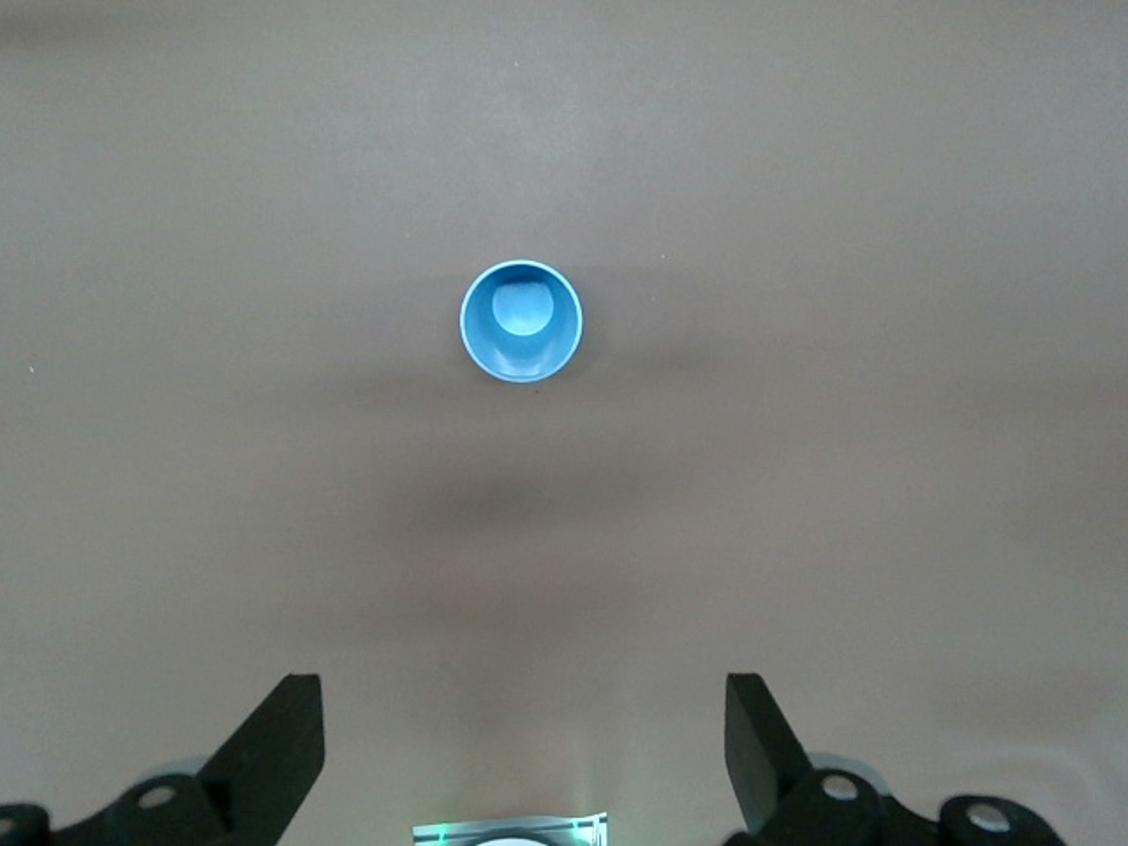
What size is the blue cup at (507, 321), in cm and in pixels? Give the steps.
True span ≈ 9.0 cm
Edge pixels: (460, 321), (582, 321)
Span in pixels = 582 - 460 = 122 px
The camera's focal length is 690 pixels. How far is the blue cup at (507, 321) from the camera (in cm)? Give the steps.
Depth = focal length × true span / span in pixels = 690 × 9.0 / 122 = 50.9 cm
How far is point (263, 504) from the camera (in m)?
0.564
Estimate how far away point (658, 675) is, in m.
0.638
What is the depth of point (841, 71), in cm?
49.9
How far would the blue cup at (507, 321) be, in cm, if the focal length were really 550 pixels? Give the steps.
Depth = focal length × true span / span in pixels = 550 × 9.0 / 122 = 40.6 cm
